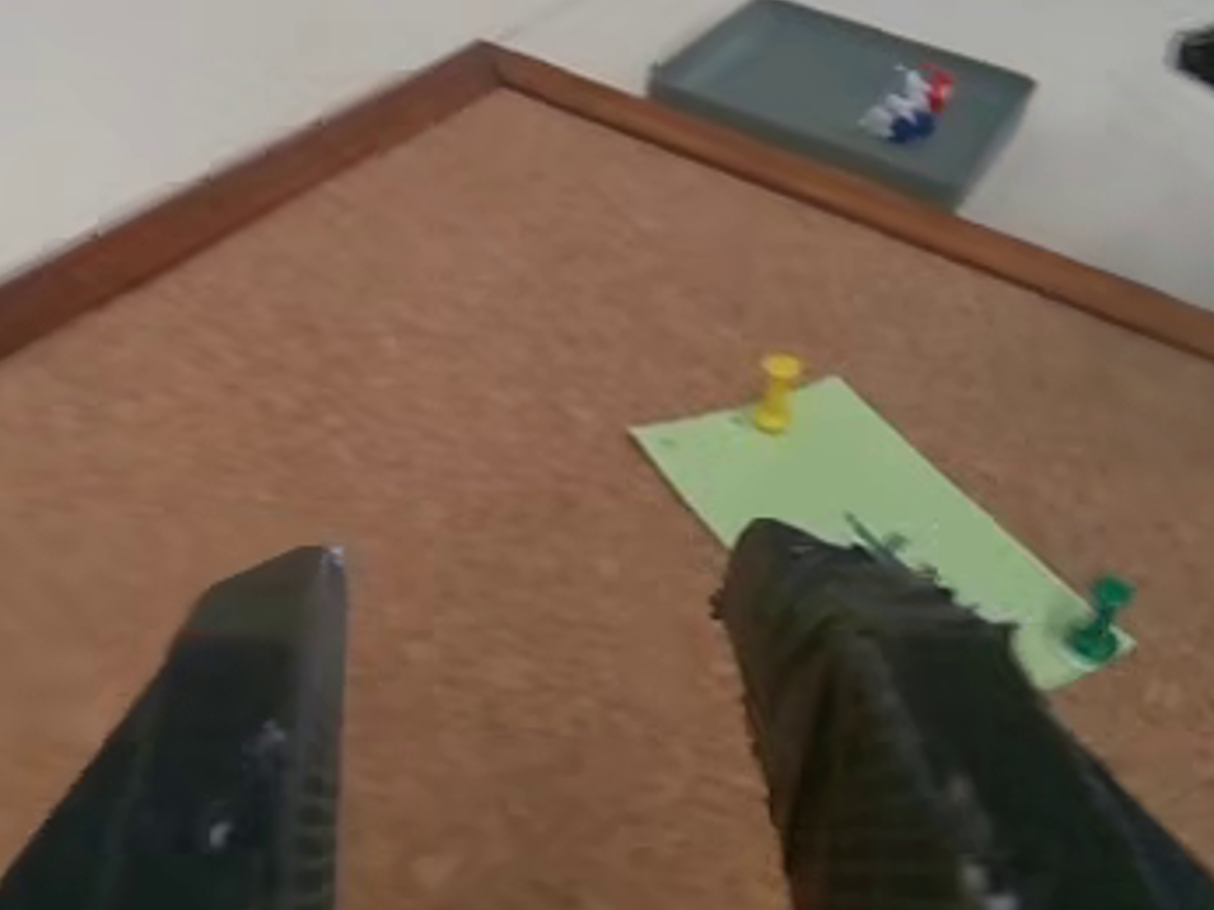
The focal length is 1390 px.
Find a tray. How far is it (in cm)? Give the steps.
Location: (834, 92)
Edges: (701, 35), (999, 148)
Size in the image = √((999 - 701)² + (148 - 35)²) = 319 px
Physical size ≈ 9.2 cm
Depth = focal length × physical size / size in the image = 1390 × 9.2 / 319 = 40.1 cm
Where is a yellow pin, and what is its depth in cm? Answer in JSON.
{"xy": [774, 393], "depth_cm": 24.8}
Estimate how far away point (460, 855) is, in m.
0.173
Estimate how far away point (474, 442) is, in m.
0.239
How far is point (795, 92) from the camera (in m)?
0.404
